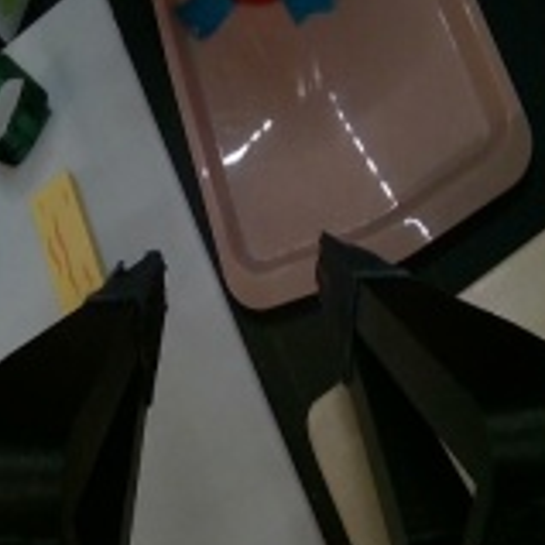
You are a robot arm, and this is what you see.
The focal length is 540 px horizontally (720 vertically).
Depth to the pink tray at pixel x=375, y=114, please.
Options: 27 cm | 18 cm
27 cm
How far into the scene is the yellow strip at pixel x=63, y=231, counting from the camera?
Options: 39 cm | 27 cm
27 cm
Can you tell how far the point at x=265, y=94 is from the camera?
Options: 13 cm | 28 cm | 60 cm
28 cm
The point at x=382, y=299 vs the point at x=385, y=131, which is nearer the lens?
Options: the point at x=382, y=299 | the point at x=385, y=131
the point at x=382, y=299
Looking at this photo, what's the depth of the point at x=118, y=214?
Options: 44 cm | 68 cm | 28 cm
28 cm
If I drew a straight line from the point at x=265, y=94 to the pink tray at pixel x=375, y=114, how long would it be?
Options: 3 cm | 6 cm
6 cm
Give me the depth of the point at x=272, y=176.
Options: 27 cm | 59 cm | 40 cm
27 cm
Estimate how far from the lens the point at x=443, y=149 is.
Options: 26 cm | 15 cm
26 cm
